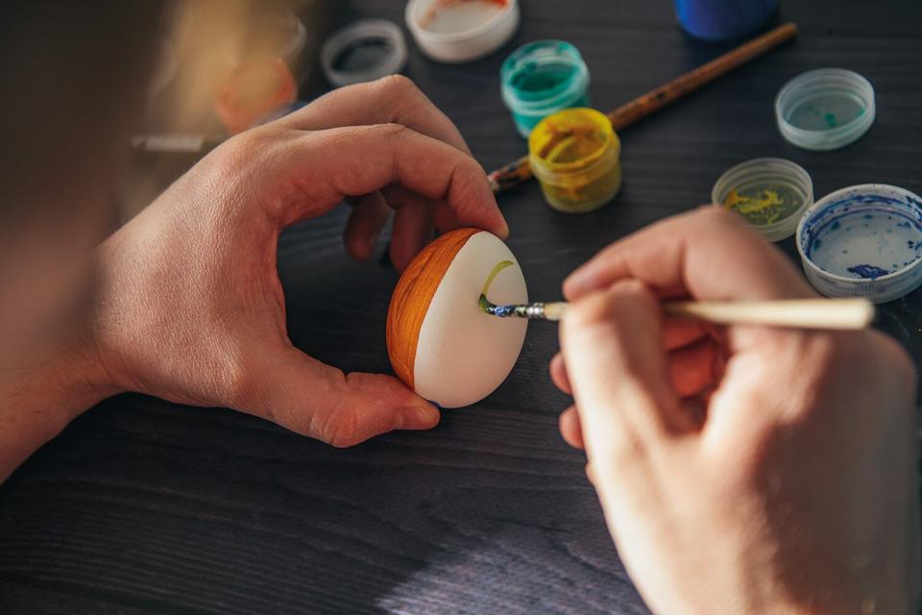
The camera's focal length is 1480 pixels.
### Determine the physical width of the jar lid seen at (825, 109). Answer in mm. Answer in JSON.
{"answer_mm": 37}

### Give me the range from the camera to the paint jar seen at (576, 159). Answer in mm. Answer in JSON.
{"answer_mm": 551}

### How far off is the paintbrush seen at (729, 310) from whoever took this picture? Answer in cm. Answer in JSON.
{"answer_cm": 38.2}

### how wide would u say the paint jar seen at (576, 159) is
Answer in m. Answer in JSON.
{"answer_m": 0.034}

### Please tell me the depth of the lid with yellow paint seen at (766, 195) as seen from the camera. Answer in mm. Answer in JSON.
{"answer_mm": 535}

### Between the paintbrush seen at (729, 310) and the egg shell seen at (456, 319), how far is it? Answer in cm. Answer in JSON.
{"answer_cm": 12.1}

